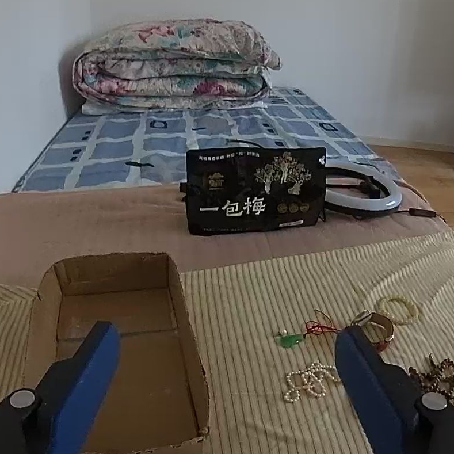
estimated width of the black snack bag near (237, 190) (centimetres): 14.2
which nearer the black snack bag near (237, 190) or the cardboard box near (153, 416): cardboard box
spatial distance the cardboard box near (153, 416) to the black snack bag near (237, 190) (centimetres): 36.8
